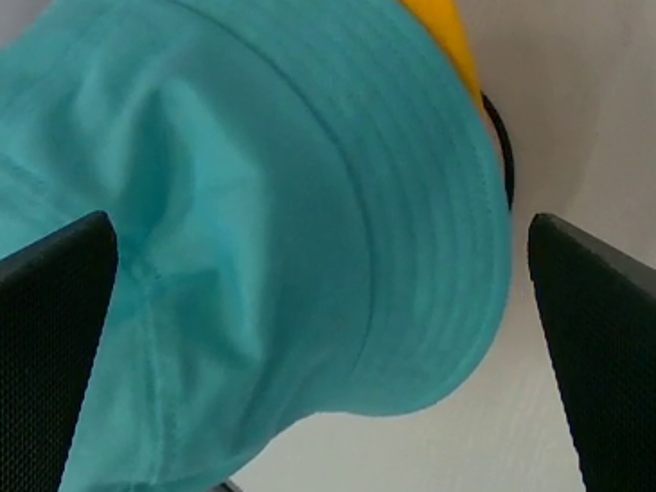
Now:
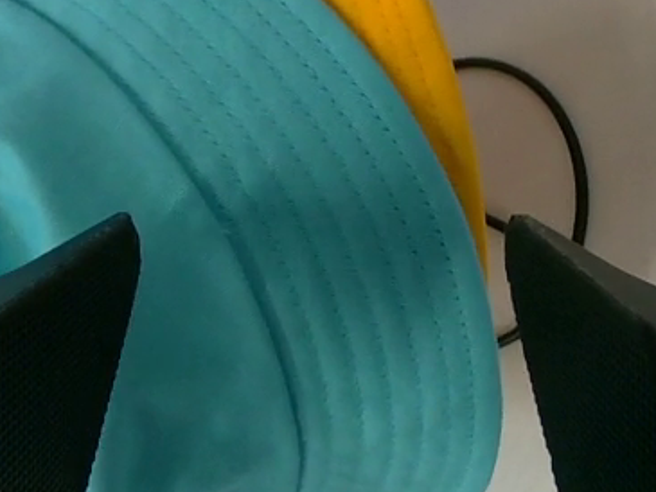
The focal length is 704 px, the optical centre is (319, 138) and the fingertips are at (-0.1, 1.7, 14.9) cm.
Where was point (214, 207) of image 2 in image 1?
[326, 129]
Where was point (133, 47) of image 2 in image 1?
[255, 23]
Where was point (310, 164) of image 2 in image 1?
[389, 102]
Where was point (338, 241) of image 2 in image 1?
[410, 156]
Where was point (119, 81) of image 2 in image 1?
[249, 45]
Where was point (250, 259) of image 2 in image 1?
[352, 167]
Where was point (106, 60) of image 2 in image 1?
[237, 31]
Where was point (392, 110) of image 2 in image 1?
[441, 66]
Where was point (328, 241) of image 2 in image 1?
[402, 156]
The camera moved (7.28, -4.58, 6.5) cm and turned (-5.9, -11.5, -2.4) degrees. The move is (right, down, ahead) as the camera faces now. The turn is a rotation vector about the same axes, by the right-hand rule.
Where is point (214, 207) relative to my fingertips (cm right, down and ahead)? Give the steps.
Same point in image 1: (326, 129)
Lens distortion: small
Corrected for the turn = (326, 129) rotated by (5.9, 11.5, 2.4) degrees = (472, 58)
Shift in x = 472 - 214 = 258 px
Pixels from centre = 472 - 319 = 153 px
Depth = (focal length * move right - pixels from centre * move ahead) / shift = (704 * 7.28 - 153 * 6.5) / 258 = (5125.12 - 994.5) / 258 = 4130.62 / 258 = 16.0 cm
Right of the camera = (x - centre x) * depth / focal length = (214 - 319) * 16.0 / 704 = -2.4 cm
Down from the camera = (y - centre y) * depth / focal length = (207 - 138) * 16.0 / 704 = 1.6 cm
From the fingertips = (right, down, depth) - fingertips = (-2.4, 1.6, 16.0) - (-0.1, 1.7, 14.9) = (-2.3, -0.1, 1.1) cm
Would the fingertips close on that exact spot? maybe
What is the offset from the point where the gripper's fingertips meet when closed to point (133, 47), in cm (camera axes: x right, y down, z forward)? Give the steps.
Same point in image 1: (255, 23)
Lens distortion: small
Corrected for the turn = (255, 23) rotated by (5.9, 11.5, 2.4) degrees = (404, -53)
Shift in x = 404 - 133 = 271 px
Pixels from centre = 404 - 319 = 85 px
Depth = (focal length * move right - pixels from centre * move ahead) / shift = (704 * 7.28 - 85 * 6.5) / 271 = (5125.12 - 552.5) / 271 = 4572.62 / 271 = 16.9 cm
Right of the camera = (x - centre x) * depth / focal length = (133 - 319) * 16.9 / 704 = -4.5 cm
Down from the camera = (y - centre y) * depth / focal length = (47 - 138) * 16.9 / 704 = -2.2 cm
From the fingertips = (right, down, depth) - fingertips = (-4.5, -2.2, 16.9) - (-0.1, 1.7, 14.9) = (-4.4, -3.9, 2.0) cm
Would the fingertips close on that exact spot? no
